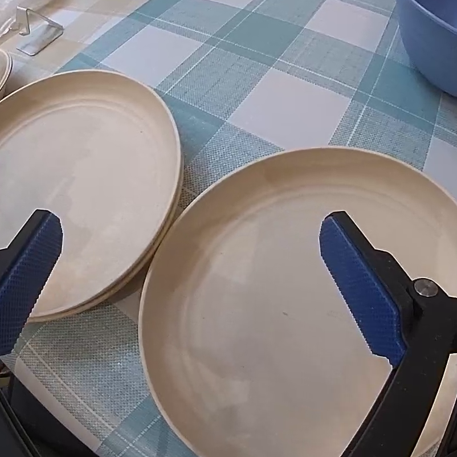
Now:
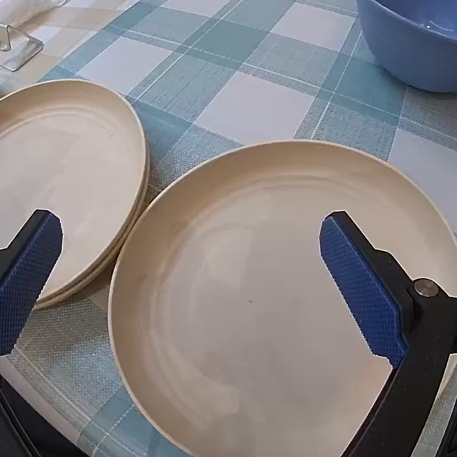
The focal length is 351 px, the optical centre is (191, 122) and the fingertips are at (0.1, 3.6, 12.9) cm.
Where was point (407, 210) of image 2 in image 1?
[443, 224]
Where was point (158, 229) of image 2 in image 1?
[193, 235]
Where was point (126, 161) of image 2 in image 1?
[157, 159]
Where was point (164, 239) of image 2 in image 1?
[199, 245]
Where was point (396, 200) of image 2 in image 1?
[433, 214]
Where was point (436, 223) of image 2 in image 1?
out of view
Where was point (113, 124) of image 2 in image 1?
[141, 118]
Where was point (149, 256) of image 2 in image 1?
[182, 263]
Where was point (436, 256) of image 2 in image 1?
out of view
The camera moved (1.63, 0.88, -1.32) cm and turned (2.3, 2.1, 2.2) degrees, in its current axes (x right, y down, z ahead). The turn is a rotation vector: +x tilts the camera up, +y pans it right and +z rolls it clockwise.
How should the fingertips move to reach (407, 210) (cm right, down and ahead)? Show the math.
Match in image 1: (443, 224)
Lens distortion: too large to triangulate
Estimated depth ≈ 18.6 cm
Right of the camera ≈ 13.6 cm
Down from the camera ≈ 5.5 cm
Offset = (right, down, depth) - fingertips = (13.6, 5.5, 18.6) - (0.1, 3.6, 12.9) = (13.5, 1.9, 5.7) cm
Between the fingers? no
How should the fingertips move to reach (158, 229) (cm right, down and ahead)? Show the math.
Match in image 1: (193, 235)
Lens distortion: small
Corrected for the turn = (193, 235) rotated by (-2.3, -2.1, -2.2) degrees = (185, 251)
Parallax in x = 185 - 158 = 27 px
Pixels from centre = 185 - 191 = -6 px
Depth = (focal length * move right - pixels from centre * move ahead) / parallax = (351 * 1.63 - (-6) * (-1.32)) / 27 = (572.13 - 7.92) / 27 = 564.21 / 27 = 20.9 cm
Right of the camera ≈ -2.1 cm
Down from the camera ≈ 6.6 cm
Offset = (right, down, depth) - fingertips = (-2.1, 6.6, 20.9) - (0.1, 3.6, 12.9) = (-2.2, 3.0, 8.0) cm
Between the fingers? no
